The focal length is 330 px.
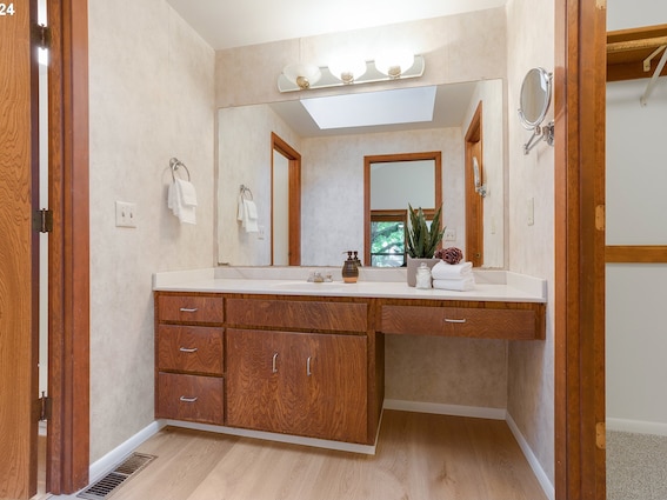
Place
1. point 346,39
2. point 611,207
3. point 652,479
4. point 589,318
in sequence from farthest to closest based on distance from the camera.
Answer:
point 346,39 → point 611,207 → point 652,479 → point 589,318

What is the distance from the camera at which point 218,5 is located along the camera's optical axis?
1857 mm

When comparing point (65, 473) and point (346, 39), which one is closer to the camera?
point (65, 473)

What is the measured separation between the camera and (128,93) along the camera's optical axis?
1.59 metres

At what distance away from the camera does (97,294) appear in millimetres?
1423

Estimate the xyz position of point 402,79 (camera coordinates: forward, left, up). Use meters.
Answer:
(2.02, -0.42, 1.04)

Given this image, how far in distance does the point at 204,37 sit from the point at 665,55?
248 centimetres

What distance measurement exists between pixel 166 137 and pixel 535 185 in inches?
74.0

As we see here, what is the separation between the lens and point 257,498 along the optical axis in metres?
1.30

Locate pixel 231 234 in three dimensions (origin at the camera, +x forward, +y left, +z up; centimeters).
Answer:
(227, 70, 10)

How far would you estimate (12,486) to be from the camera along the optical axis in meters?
1.26

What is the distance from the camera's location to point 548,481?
1.27 meters

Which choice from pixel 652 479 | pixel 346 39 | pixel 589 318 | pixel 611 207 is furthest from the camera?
pixel 346 39

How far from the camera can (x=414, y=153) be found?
2018mm

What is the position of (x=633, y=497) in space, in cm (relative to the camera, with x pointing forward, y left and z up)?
(124, -114, -94)

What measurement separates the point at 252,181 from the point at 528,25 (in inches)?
67.6

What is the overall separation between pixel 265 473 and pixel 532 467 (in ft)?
3.85

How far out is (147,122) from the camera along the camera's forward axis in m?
1.71

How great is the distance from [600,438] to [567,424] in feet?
0.35

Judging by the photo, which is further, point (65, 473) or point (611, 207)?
point (611, 207)

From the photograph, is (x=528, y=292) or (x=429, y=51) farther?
(x=429, y=51)

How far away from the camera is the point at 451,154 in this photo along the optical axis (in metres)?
1.98

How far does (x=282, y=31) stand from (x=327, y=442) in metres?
2.35
